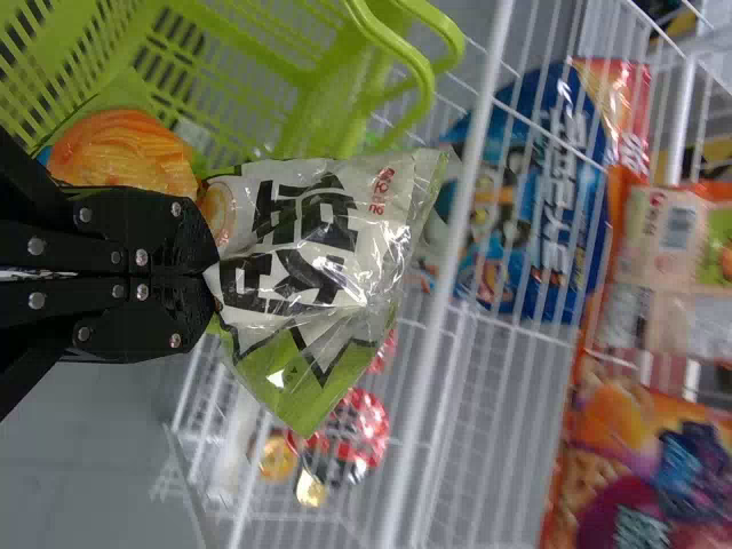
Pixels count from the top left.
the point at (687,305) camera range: 332 mm
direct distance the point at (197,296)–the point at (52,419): 1062 mm
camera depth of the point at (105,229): 120 mm
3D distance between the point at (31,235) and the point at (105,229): 25 mm
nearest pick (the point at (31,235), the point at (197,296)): the point at (31,235)
